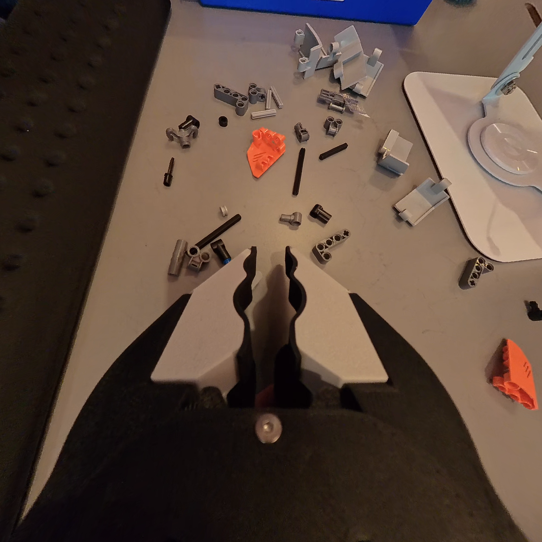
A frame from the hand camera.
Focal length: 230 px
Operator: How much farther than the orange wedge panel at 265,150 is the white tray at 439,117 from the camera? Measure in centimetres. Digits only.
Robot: 4.7
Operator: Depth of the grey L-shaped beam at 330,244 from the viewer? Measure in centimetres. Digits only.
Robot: 17.0
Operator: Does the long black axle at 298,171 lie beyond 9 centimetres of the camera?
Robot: yes
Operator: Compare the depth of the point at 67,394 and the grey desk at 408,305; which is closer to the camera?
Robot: point at 67,394
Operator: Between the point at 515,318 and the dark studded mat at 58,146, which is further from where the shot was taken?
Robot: point at 515,318
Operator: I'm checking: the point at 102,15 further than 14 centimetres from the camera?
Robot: yes
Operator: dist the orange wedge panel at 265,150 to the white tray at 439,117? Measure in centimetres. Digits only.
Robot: 19.6
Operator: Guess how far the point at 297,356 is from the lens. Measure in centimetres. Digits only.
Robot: 7.2
